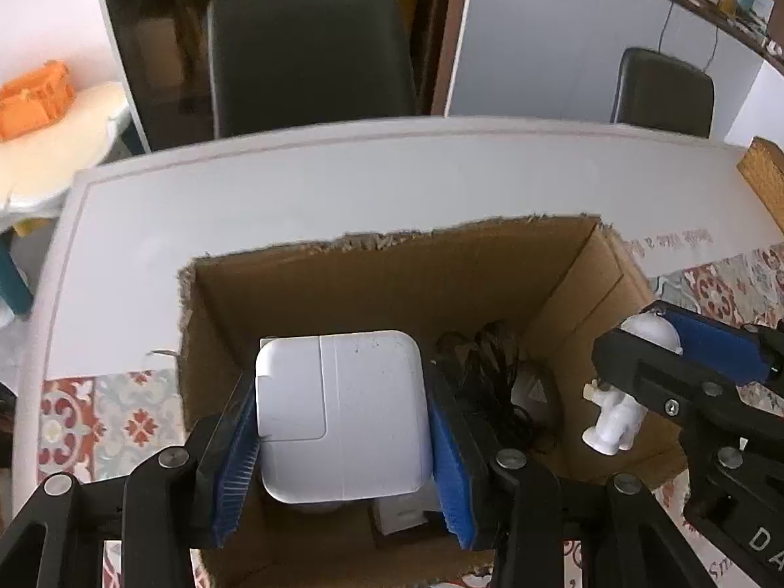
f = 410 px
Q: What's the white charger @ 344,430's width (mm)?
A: 42 millimetres.
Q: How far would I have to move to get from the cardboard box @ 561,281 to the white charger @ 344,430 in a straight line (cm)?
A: 21.9 centimetres.
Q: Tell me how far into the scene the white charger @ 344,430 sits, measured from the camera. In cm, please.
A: 9.2 centimetres.
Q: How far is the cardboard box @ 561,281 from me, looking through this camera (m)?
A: 0.249 metres.
